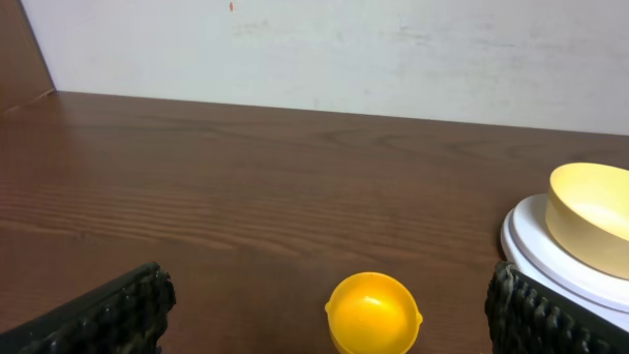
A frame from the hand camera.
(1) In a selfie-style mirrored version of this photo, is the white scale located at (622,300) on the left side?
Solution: Yes.
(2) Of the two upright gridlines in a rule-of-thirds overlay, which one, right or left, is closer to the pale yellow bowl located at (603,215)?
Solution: Right.
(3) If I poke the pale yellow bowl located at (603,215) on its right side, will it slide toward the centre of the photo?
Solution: Yes.
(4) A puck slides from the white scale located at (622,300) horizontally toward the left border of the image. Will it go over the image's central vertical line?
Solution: Yes.
